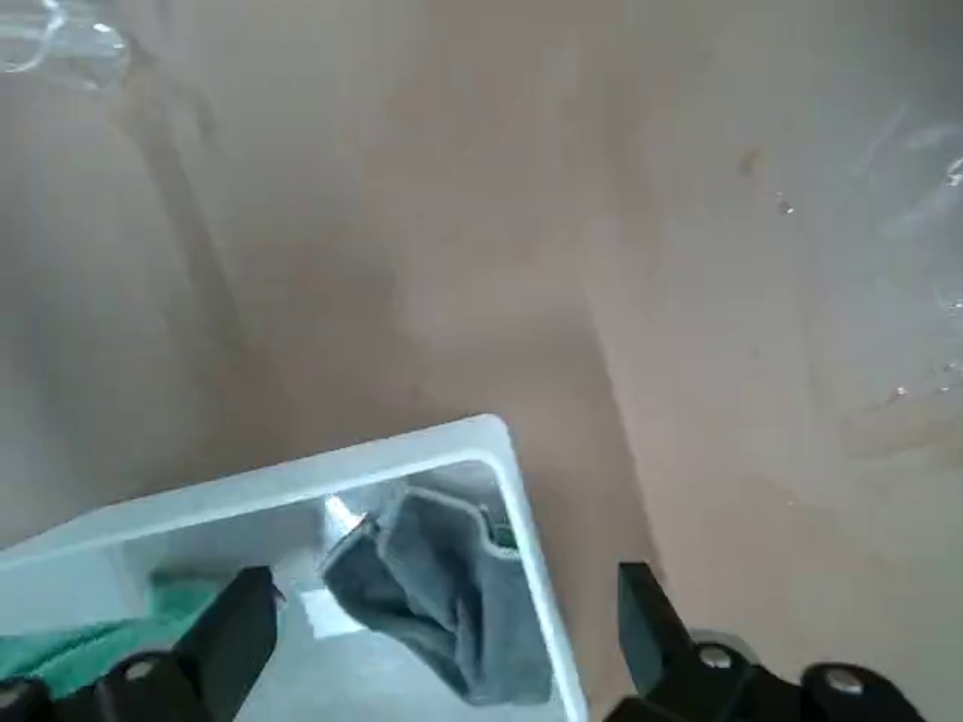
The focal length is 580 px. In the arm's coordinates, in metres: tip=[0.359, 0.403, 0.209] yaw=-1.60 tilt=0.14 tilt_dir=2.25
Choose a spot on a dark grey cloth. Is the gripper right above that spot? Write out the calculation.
Dark grey cloth: pixel (419, 575)
Going straight down, the gripper lands at: (506, 382)
Offset right in the image ≈ -0.050 m
Offset up in the image ≈ -0.112 m
Image right, in the arm's axes = (cos(yaw), sin(yaw)) = (cos(-1.60), sin(-1.60)) = (-0.029, -1.000)
Image up, in the arm's axes = (-sin(yaw), cos(yaw)) = (1.000, -0.029)
Move = offset right · image right + offset up · image up = -0.050 · (-0.029, -1.000) + (-0.112) · (1.000, -0.029) = (-0.111, 0.053) m
Target = tip + move = (0.359, 0.403) + (-0.111, 0.053) = (0.248, 0.456) m
Length of the move = √((-0.111)² + 0.053²) = 0.123 m
Lined up (within 0.02 m)? 0.123 ≥ 0.02, so no
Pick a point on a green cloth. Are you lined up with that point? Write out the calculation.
Green cloth: pixel (71, 658)
Going straight down, the gripper lands at: (506, 382)
Offset right in the image ≈ -0.238 m
Offset up in the image ≈ -0.142 m
Image right, in the arm's axes = (cos(yaw), sin(yaw)) = (cos(-1.60), sin(-1.60)) = (-0.029, -1.000)
Image up, in the arm's axes = (-sin(yaw), cos(yaw)) = (1.000, -0.029)
Move = offset right · image right + offset up · image up = -0.238 · (-0.029, -1.000) + (-0.142) · (1.000, -0.029) = (-0.135, 0.242) m
Target = tip + move = (0.359, 0.403) + (-0.135, 0.242) = (0.224, 0.645) m
Length of the move = √((-0.135)² + 0.242²) = 0.277 m
Lined up (within 0.02 m)? 0.277 ≥ 0.02, so no
